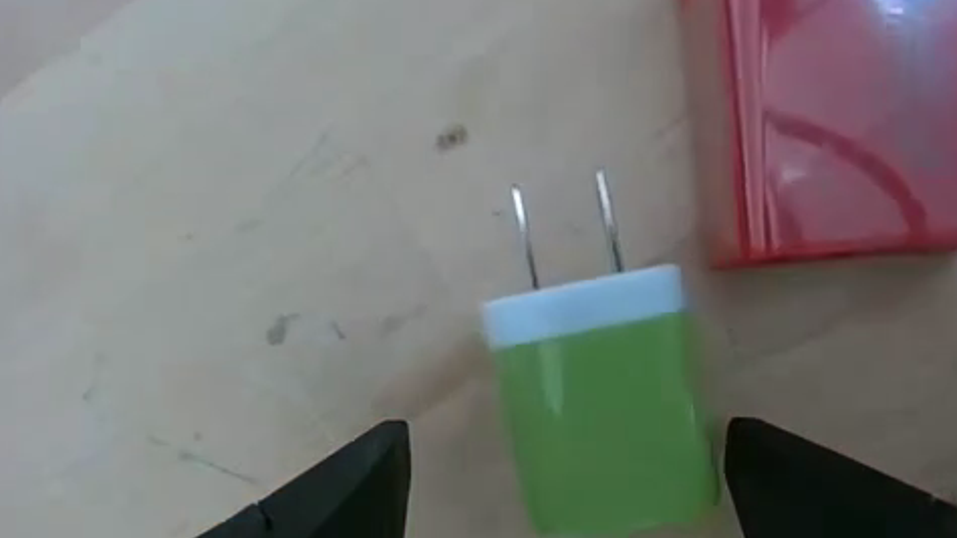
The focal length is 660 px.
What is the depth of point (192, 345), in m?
0.125
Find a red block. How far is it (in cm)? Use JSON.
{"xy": [873, 97], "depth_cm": 8.9}
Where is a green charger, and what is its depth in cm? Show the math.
Location: (601, 422)
Edges: (498, 374), (692, 339)
Apparent span = sqrt((692 - 498)**2 + (374 - 339)**2) = 197 px
Real span ~ 2.9 cm
Distance = focal length * real span / apparent span = 660 * 2.9 / 197 = 9.7 cm
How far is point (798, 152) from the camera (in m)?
0.091
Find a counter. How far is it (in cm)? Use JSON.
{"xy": [158, 303], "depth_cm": 12.5}
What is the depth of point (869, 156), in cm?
9.0
